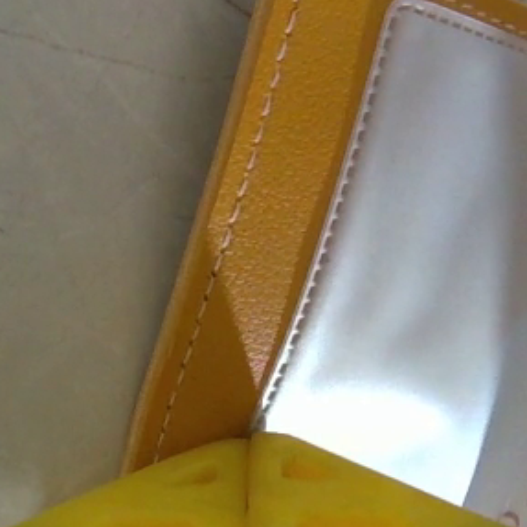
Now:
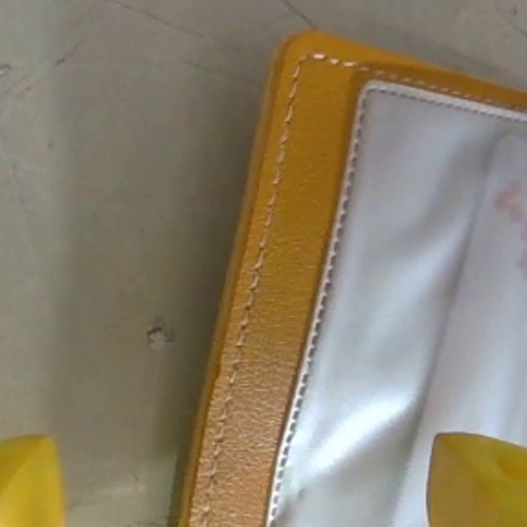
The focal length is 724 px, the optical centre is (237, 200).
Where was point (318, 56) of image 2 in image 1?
moved
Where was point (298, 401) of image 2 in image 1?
moved
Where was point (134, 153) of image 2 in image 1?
out of view
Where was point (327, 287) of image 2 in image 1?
moved
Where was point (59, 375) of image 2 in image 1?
out of view
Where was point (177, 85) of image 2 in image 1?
out of view
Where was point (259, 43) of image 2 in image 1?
out of view
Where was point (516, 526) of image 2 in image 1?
on the gripper
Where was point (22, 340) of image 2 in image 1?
out of view
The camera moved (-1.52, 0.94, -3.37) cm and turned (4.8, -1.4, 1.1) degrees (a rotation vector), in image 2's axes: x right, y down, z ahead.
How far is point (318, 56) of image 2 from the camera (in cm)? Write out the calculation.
In image 1: it moved, so can't triangulate
Estimated depth ≈ 9.7 cm
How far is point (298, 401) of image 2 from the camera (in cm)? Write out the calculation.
In image 1: it moved, so can't triangulate
Estimated depth ≈ 10.8 cm
